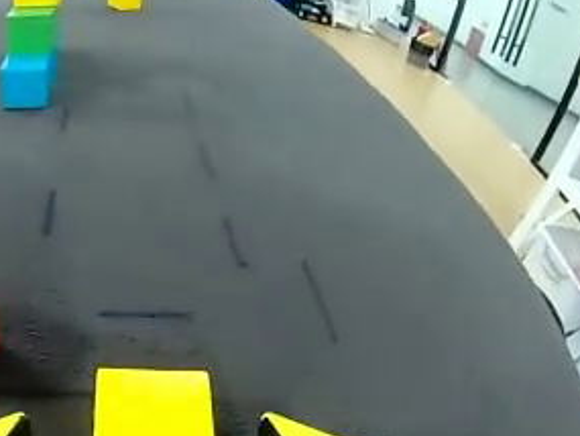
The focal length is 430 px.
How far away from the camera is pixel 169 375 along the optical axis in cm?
9.9

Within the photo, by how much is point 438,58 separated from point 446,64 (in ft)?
0.35

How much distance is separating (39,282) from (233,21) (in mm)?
462

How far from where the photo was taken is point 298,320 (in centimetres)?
17.1

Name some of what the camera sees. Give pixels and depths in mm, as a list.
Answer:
- loose yellow cube [153,428]: 86 mm

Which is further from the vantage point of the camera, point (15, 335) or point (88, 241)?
point (88, 241)

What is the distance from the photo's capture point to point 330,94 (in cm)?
38.4

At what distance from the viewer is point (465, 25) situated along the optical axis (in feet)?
12.84

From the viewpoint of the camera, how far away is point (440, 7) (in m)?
4.18

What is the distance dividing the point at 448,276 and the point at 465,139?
2.95 meters

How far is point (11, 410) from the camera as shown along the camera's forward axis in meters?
0.10

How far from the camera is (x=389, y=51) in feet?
13.76

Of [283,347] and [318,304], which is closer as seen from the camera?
[283,347]

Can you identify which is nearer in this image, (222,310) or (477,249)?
(222,310)

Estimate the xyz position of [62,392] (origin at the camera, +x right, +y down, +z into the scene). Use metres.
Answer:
(-0.070, 0.055, 0.114)

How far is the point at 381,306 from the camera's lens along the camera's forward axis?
0.635ft

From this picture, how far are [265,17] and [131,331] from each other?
54.3 cm

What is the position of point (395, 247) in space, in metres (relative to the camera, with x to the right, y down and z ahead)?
(0.059, 0.015, 0.233)
